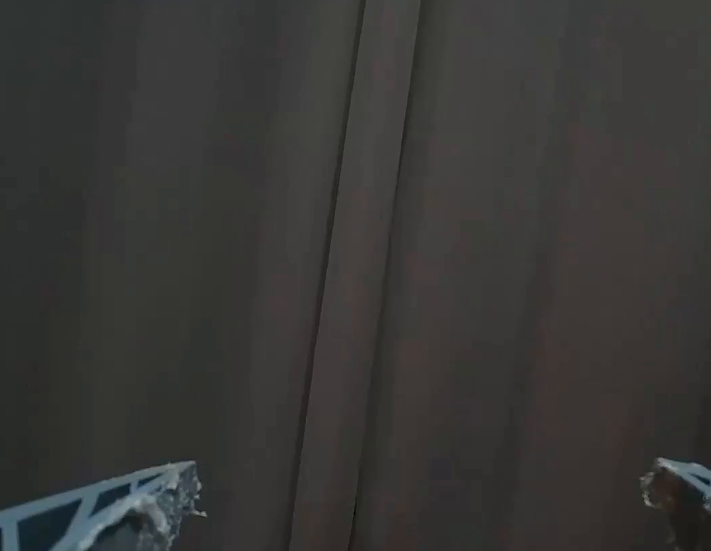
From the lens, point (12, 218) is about 78.7 centimeters away.
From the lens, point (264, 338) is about 77.6 centimeters away.
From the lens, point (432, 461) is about 79.5 centimeters away.
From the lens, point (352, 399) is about 77.3 centimeters away.
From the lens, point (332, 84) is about 75.0 centimeters away.
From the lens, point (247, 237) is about 77.5 centimeters away.
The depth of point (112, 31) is 76.5 centimeters.
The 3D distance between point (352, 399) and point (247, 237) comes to 22.5 centimeters.
